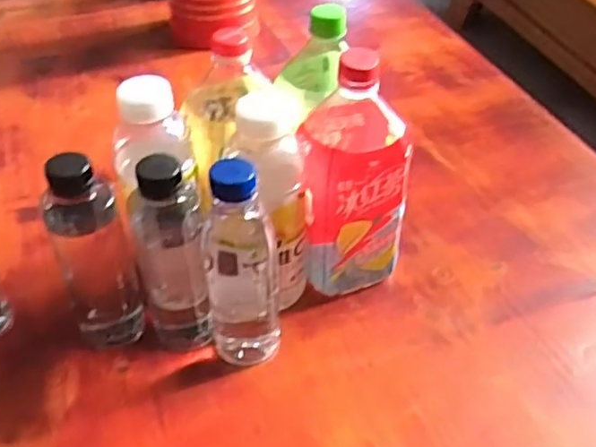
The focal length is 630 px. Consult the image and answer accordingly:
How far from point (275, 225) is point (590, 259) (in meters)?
0.33

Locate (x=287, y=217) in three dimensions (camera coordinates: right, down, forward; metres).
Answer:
(-0.008, -0.005, 0.495)

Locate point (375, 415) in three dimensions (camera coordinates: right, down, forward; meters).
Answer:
(0.060, 0.150, 0.493)

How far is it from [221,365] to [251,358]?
2.5 centimetres

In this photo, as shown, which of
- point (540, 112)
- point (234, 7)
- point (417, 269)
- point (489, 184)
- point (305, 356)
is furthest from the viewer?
point (234, 7)

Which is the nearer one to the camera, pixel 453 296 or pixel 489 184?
pixel 453 296

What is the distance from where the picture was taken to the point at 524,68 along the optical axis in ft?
6.51

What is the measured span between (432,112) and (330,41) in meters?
0.31

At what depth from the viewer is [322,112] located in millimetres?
505

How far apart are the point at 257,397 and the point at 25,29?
0.77 m

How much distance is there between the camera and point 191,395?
50.5 cm

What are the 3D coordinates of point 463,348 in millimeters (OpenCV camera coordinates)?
(141, 106, 534)

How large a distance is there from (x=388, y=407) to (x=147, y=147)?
282 millimetres

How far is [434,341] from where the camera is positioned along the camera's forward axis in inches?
21.18

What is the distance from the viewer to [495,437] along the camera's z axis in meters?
0.47

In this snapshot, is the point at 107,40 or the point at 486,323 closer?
the point at 486,323

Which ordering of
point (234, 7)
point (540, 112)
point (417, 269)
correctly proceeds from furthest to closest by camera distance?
1. point (234, 7)
2. point (540, 112)
3. point (417, 269)

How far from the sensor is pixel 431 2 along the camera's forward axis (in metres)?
2.66

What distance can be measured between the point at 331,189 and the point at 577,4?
1523 mm

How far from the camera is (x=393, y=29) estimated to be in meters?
0.95

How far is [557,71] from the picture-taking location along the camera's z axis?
1.86 m

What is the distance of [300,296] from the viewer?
1.889 ft
